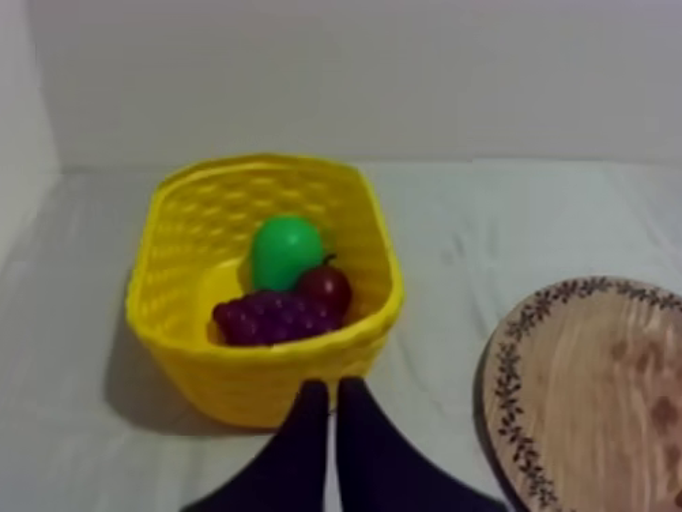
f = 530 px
Q1. Between the small red fruit at (x=327, y=289) and the green pear at (x=286, y=249), how far is it?
A1. 5.6cm

Q2. Quick one: the board at (x=598, y=369) or the yellow basket at (x=204, y=245), which is farther out from the camera?
A2. the yellow basket

Q3. So is the small red fruit at (x=327, y=289) further from the camera than 60cm, would you say?
A3. nope

Q4. camera to the green pear at (x=286, y=249) distance pls
A4. 45.9cm

Q5. Say the depth of the point at (x=102, y=248).
A5. 55.3cm

Q6. How far apart are the board at (x=598, y=369) and the point at (x=38, y=407) in real space, point to point?
A6. 48.2cm

Q7. Can you tell me whether the point at (x=568, y=53) or the point at (x=486, y=474) is closer to the camera?
A7. the point at (x=486, y=474)

Q8. Kindly provide the distance between the yellow basket at (x=204, y=245) and the point at (x=522, y=117).
A8. 45.6cm

